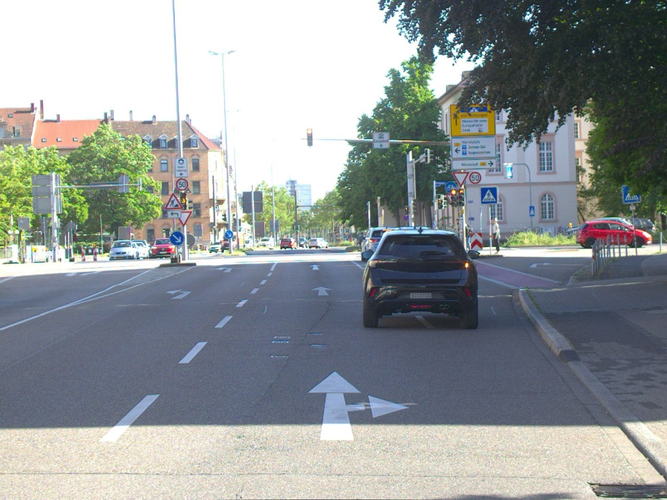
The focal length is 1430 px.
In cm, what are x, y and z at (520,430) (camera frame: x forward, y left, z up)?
(1124, -147, -141)

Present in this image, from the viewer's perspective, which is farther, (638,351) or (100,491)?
(638,351)

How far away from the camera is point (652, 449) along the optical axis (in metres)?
10.2

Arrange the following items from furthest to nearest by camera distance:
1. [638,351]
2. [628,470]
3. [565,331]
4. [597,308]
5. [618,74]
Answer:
[618,74]
[597,308]
[565,331]
[638,351]
[628,470]

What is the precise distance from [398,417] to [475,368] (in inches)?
165

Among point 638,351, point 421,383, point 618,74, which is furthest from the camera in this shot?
point 618,74

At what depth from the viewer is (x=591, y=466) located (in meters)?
9.51

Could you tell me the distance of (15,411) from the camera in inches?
486

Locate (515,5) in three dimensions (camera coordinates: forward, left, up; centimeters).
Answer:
(2821, -359, 479)

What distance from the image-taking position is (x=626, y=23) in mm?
31152

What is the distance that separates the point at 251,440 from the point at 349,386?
148 inches

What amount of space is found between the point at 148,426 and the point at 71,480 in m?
2.44

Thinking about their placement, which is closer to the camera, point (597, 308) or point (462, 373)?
point (462, 373)

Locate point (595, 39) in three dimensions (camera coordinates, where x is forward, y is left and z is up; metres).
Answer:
(35.34, -6.46, 5.17)

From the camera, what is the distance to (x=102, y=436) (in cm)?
1085

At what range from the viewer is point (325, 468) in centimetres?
927

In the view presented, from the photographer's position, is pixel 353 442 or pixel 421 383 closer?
pixel 353 442

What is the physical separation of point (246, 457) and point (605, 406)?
4.43 meters

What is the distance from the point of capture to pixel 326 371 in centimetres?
1544

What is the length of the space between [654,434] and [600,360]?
18.0 feet

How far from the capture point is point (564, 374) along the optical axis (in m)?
15.3

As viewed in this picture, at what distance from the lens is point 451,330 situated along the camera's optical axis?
70.4 ft

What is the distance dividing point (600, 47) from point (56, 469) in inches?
896
